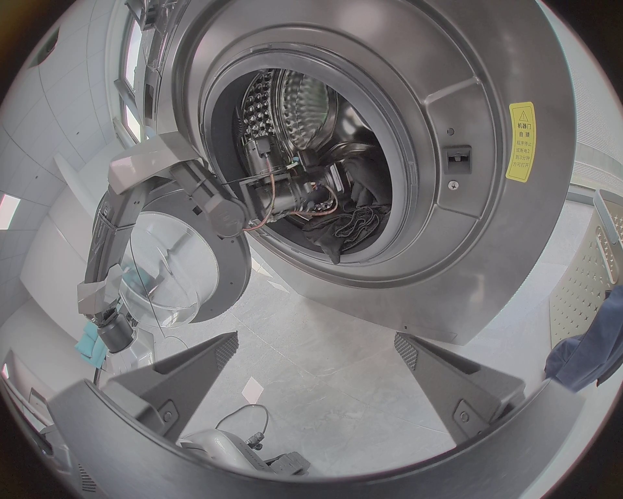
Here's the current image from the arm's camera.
Operator: How much distance separates the camera from the spot at (305,325)? Report lengths in m.
Robot: 0.583
Operator: Compared with the spot at (313,313), is the spot at (382,240) farther from the camera?
Robot: no
Operator: Estimate the distance that separates the spot at (382,240) and the spot at (305,325). Report lengths in m.
Robot: 0.496
Operator: what is distance of the spot at (452,282) to the camera
Report lengths in m.
Robot: 0.172
Operator: As seen in the photo, which lies farther from the camera: the spot at (236,316) or the spot at (379,130)?
Robot: spot at (236,316)
